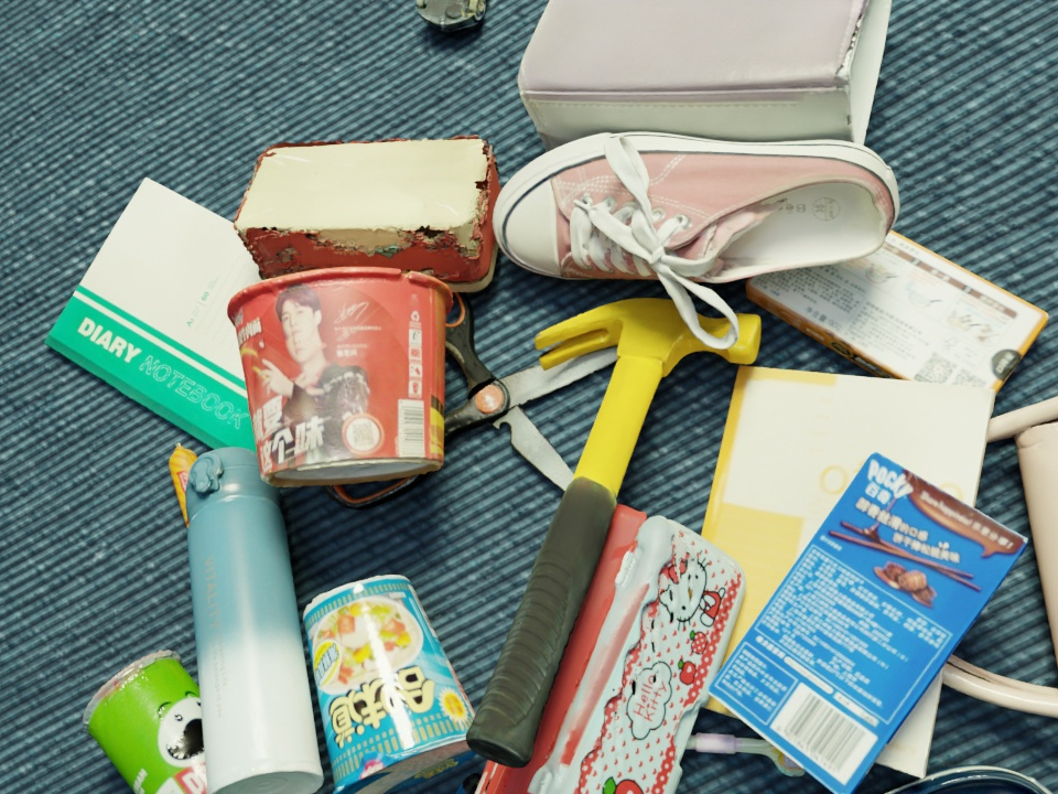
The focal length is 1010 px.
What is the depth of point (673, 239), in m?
0.537
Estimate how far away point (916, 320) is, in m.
0.591
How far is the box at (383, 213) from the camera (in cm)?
67.0
